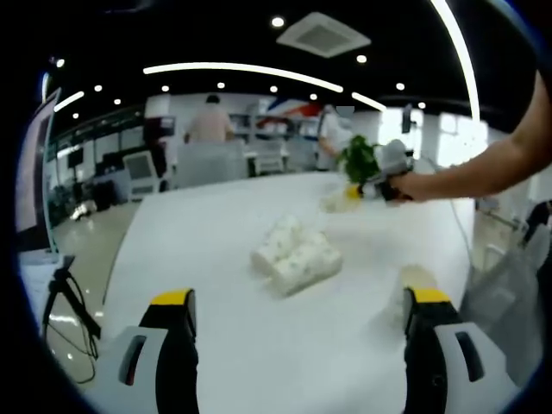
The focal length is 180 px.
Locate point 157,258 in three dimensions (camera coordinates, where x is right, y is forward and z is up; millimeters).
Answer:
(-343, 354, -114)

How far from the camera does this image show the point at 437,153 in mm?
3854

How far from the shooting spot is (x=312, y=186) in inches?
41.10

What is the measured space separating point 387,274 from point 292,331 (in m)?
0.246

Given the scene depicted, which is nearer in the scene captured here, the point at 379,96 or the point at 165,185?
the point at 165,185

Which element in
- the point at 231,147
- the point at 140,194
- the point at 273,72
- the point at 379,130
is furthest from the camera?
the point at 379,130

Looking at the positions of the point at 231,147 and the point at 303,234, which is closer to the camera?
the point at 303,234

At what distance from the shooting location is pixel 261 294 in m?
0.305

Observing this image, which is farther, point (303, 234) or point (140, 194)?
point (140, 194)

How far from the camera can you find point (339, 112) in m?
1.535

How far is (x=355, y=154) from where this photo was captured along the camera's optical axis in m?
0.800

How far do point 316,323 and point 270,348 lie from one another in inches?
3.32

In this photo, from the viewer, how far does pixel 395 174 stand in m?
0.352

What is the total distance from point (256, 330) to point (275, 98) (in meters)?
6.141

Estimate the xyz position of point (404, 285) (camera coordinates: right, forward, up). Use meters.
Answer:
(0.153, 0.211, -0.101)

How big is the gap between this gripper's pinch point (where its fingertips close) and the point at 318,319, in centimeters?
18.6

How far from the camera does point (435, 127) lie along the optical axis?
12.153 feet

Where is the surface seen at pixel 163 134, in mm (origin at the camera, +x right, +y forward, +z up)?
(-2043, 2122, 1218)

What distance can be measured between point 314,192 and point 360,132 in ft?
20.121

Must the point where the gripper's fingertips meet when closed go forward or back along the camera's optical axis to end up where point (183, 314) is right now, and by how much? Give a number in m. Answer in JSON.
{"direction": "back", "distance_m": 0.046}

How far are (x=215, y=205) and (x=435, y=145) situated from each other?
18.671ft

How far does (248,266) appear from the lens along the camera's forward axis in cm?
37.9

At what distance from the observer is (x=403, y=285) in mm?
210

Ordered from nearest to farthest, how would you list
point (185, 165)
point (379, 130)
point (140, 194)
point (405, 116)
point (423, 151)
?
point (185, 165)
point (140, 194)
point (405, 116)
point (423, 151)
point (379, 130)

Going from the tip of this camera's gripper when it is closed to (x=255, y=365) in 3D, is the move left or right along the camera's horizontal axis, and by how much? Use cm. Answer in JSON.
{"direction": "left", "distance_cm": 4.9}

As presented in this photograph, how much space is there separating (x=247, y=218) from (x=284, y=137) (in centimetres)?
549.8

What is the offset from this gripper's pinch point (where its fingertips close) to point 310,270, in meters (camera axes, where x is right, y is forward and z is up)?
(0.029, 0.191, -0.052)
